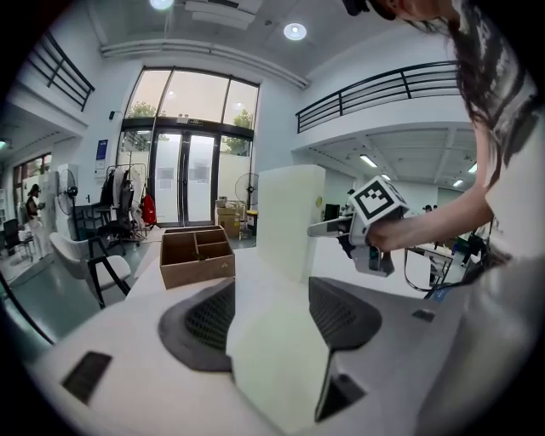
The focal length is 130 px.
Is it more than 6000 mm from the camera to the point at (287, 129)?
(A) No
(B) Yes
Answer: A
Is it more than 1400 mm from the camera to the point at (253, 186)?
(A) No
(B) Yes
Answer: B
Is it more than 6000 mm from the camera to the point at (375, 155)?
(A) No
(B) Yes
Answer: A
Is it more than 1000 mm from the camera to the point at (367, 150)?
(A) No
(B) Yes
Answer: B
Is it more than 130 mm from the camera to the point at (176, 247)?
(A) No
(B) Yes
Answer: B
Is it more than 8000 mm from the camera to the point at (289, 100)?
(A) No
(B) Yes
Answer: A
